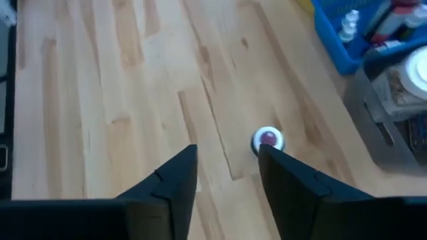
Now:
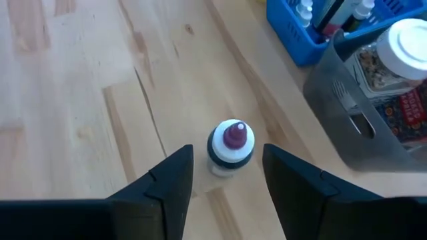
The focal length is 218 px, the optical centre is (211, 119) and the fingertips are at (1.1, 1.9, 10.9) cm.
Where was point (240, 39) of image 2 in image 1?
[288, 50]
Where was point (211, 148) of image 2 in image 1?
[252, 143]
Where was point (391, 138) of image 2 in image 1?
[405, 148]
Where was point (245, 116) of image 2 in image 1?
[287, 117]
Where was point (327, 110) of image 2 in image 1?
[361, 117]
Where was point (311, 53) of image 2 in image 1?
[349, 67]
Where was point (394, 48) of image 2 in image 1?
[411, 75]
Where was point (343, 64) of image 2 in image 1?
[370, 83]
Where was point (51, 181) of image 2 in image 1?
[147, 157]
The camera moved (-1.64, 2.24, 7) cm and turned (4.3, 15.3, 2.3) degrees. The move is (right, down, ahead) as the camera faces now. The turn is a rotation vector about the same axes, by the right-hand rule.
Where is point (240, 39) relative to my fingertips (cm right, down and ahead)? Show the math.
Match in image 1: (288, 50)
Lens distortion: small
Without the rotation = (288, 50) rotated by (-4.3, -15.3, -2.3) degrees = (224, 69)
Shift in y = 69 - 39 = 30 px
Pixels from centre = 69 - 119 = -50 px
Depth = (focal length * move down - pixels from centre * move ahead) / shift = (218 * 2.24 - (-50) * 7) / 30 = (488.32 - (-350)) / 30 = 838.32 / 30 = 27.9 cm
Right of the camera = (x - centre x) * depth / focal length = (240 - 211) * 27.9 / 218 = 3.7 cm
Down from the camera = (y - centre y) * depth / focal length = (39 - 119) * 27.9 / 218 = -10.2 cm
Offset = (right, down, depth) - fingertips = (3.7, -10.2, 27.9) - (1.1, 1.9, 10.9) = (2.6, -12.1, 17.0) cm
Between the fingers? no
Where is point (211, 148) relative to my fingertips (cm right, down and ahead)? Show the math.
Match in image 1: (252, 143)
Lens distortion: small
Without the rotation = (252, 143) rotated by (-4.3, -15.3, -2.3) degrees = (195, 159)
Shift in x = 195 - 211 = -16 px
Pixels from centre = 195 - 211 = -16 px
Depth = (focal length * move right - pixels from centre * move ahead) / shift = (218 * (-1.64) - (-16) * 7) / (-16) = (-357.52 - (-112)) / (-16) = -245.52 / (-16) = 15.3 cm
Right of the camera = (x - centre x) * depth / focal length = (211 - 211) * 15.3 / 218 = 0.0 cm
Down from the camera = (y - centre y) * depth / focal length = (148 - 119) * 15.3 / 218 = 2.0 cm
Offset = (right, down, depth) - fingertips = (0.0, 2.0, 15.3) - (1.1, 1.9, 10.9) = (-1.1, 0.1, 4.4) cm
Between the fingers? no
